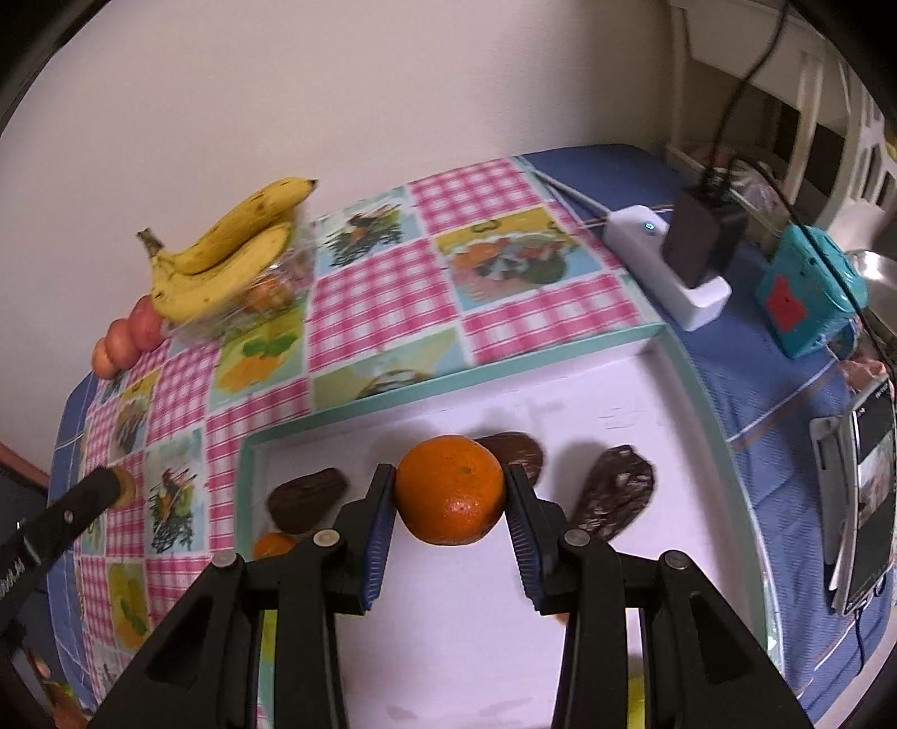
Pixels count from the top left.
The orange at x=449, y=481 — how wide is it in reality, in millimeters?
34mm
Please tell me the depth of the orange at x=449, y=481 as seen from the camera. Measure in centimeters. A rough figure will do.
10cm
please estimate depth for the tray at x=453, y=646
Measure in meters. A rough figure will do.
0.15m
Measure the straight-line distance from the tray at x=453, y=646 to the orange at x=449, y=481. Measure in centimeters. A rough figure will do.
13cm
